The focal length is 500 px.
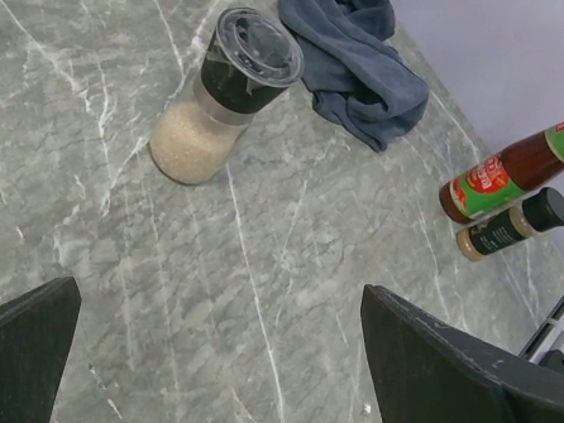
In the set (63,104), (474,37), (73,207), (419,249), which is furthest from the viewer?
(474,37)

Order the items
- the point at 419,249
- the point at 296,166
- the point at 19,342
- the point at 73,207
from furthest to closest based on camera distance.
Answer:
1. the point at 419,249
2. the point at 296,166
3. the point at 73,207
4. the point at 19,342

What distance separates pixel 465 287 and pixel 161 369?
350 mm

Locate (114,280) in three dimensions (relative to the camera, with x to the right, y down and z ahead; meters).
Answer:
(-0.114, 0.047, 0.328)

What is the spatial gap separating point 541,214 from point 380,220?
5.94 inches

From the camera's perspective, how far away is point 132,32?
17.30 inches

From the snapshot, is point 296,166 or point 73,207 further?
point 296,166

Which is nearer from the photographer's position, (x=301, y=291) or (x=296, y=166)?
(x=301, y=291)

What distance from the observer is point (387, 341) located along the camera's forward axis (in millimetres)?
124

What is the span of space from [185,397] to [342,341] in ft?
0.485

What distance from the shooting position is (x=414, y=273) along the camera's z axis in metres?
0.501

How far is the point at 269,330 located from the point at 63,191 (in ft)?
0.602

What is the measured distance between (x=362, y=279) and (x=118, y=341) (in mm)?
233

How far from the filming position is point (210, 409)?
0.325 metres

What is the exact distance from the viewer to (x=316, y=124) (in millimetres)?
523

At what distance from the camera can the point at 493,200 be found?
21.03 inches

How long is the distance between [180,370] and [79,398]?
6.8cm

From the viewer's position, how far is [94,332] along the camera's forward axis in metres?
0.305

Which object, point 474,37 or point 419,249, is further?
point 474,37

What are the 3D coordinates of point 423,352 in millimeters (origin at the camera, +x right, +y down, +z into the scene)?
(28, 28, 100)

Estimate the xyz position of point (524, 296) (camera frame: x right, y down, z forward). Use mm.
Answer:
(278, 98, 590)

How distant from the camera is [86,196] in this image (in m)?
0.344

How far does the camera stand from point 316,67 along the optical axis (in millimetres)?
533
